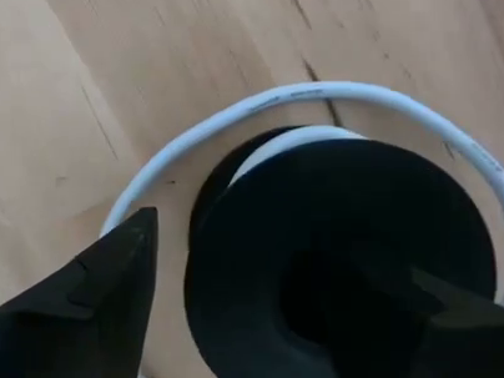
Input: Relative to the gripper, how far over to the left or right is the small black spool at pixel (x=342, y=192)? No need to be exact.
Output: About 20 mm to the right.
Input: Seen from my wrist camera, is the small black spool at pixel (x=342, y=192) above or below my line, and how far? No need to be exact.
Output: Nudge it 20 mm up.
